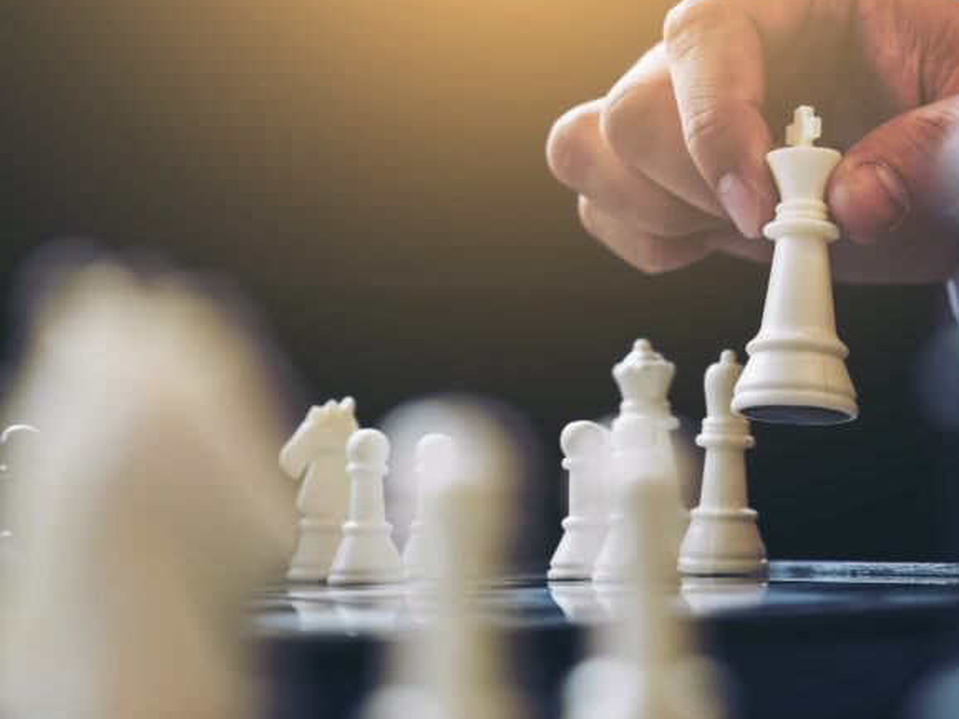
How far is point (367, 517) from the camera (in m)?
0.575
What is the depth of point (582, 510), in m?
0.560
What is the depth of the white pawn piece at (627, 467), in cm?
54.1
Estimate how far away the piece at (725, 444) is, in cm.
58.3
